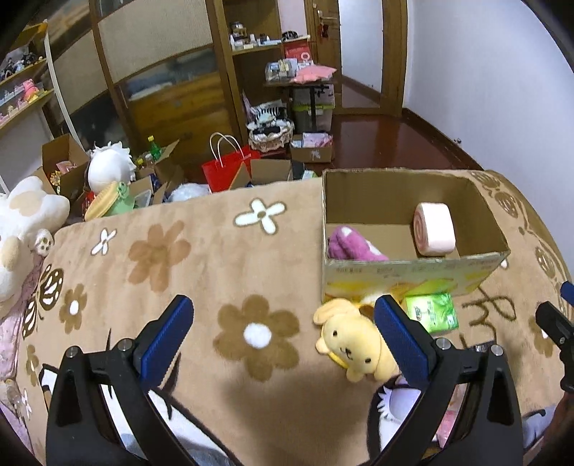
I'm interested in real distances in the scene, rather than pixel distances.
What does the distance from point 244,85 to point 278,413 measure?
4.967 ft

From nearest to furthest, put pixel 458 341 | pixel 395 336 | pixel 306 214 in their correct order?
pixel 395 336 < pixel 458 341 < pixel 306 214

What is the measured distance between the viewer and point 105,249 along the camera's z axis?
37.9cm

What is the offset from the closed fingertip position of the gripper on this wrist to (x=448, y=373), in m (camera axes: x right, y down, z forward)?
(0.054, 0.010, -0.085)

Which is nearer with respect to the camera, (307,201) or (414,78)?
(307,201)

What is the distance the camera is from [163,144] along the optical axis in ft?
3.983

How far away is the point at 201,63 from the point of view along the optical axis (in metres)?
0.901

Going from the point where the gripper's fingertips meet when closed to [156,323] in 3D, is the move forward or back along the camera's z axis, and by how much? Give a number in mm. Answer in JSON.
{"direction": "back", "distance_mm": 55}

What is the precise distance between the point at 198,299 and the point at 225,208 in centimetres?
19.1

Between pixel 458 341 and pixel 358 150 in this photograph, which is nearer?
pixel 458 341

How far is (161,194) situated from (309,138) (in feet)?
2.879

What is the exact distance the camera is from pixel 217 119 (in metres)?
1.168

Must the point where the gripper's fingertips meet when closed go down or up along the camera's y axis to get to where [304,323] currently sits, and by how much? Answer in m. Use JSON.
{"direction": "down", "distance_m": 0.079}

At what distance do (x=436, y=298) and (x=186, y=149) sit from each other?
1.482 m

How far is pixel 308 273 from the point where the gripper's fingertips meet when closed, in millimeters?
186

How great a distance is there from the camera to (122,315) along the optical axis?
27.9 cm

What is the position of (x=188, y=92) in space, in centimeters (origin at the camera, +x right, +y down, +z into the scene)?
(-55.9, -82.8, 101.3)

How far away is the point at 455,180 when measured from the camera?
0.822 feet

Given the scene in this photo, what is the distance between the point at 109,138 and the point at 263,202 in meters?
1.530

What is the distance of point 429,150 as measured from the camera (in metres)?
1.367

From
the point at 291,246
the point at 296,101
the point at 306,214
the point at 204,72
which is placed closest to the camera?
the point at 291,246

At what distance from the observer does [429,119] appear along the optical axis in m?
1.423

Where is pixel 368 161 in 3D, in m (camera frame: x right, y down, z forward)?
(0.539, -0.464, 1.281)

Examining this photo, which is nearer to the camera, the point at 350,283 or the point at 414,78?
the point at 350,283

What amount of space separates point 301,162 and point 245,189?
72.9 centimetres

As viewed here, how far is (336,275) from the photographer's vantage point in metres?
0.205

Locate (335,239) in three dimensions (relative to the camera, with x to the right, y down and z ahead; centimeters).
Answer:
(6.6, 0.7, 28.0)
